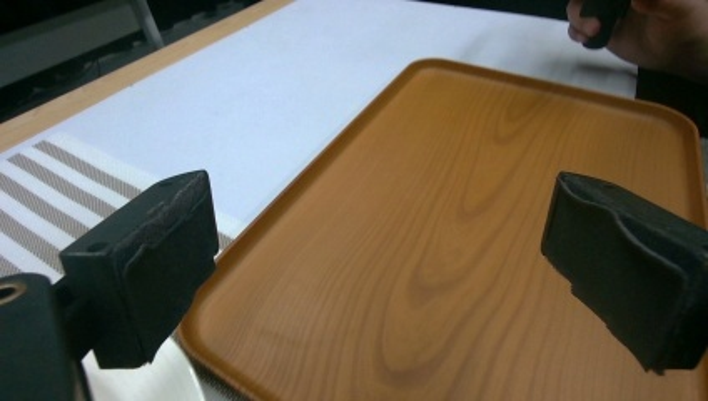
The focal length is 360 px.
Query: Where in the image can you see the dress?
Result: I can't find the dress in this picture.
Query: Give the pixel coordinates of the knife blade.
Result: I can't answer that: there isn't a knife blade in the photo.
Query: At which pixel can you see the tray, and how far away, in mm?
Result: 468,233, 251 millimetres
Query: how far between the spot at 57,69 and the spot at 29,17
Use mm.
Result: Approximately 184 millimetres.
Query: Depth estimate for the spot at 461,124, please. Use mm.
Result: Close to 343 millimetres.
